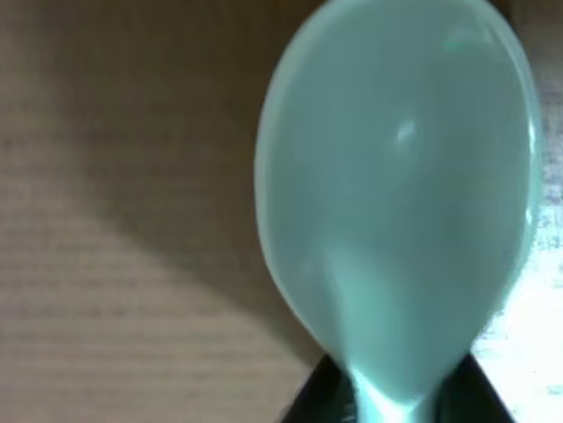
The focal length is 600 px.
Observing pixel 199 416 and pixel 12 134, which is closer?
pixel 12 134

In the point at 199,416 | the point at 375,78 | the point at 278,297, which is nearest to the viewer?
the point at 375,78

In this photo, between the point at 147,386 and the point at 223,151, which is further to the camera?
the point at 147,386

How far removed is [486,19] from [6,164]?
6.4 cm

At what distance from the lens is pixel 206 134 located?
78 mm

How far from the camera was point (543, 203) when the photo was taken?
0.245 feet

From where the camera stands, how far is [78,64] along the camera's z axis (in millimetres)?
75

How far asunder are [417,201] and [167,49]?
0.112ft

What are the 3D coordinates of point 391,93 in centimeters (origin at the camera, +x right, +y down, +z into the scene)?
(1.2, -1.3, 6.6)

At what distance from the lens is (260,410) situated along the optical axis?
0.11m

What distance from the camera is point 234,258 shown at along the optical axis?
0.293 feet

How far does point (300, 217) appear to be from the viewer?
7.5cm

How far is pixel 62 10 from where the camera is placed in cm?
7.1

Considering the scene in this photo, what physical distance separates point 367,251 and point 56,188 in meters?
0.04

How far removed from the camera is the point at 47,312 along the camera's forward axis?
0.10 meters

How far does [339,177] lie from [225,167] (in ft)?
0.06

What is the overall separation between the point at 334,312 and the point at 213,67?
0.112ft

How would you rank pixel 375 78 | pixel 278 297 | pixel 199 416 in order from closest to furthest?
pixel 375 78 → pixel 278 297 → pixel 199 416

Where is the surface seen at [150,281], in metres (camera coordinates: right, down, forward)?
(-0.019, 0.010, 0.095)

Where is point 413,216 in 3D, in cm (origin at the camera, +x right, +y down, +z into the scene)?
(1.6, 0.1, 7.2)

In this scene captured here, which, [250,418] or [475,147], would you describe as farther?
[250,418]

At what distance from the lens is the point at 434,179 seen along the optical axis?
0.227 feet

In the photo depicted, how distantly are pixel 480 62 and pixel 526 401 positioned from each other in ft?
0.21
